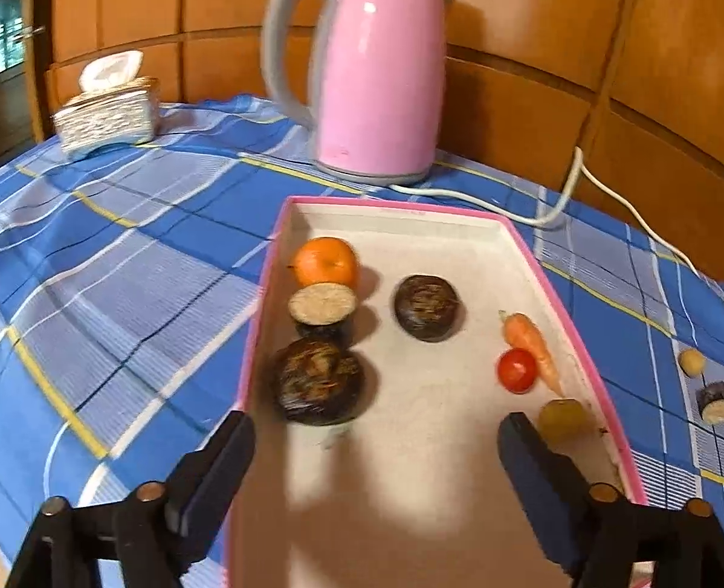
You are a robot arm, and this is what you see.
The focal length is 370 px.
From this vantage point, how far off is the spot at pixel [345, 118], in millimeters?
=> Approx. 343 mm.
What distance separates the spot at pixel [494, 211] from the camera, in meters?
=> Approx. 0.378 m.
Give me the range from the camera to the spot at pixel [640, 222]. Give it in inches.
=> Approx. 15.3 in.
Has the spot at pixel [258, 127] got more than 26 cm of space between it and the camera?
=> Yes.
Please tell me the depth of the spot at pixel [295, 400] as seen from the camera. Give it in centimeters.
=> Approx. 16.6 cm.
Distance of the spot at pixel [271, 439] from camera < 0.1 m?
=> No.
